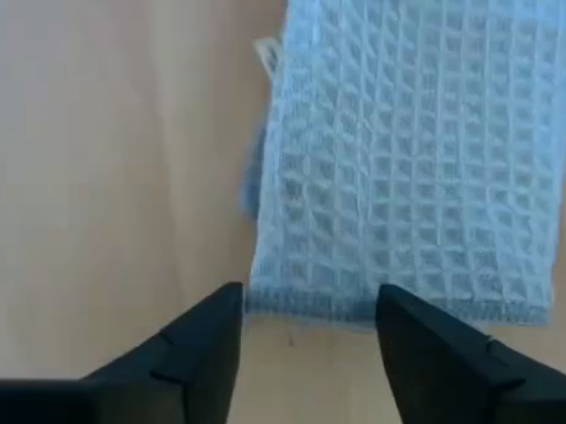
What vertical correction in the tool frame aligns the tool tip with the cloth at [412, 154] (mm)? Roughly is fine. 36 up
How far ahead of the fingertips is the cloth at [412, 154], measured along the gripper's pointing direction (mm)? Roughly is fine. 25
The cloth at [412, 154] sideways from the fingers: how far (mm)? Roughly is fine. 30 right
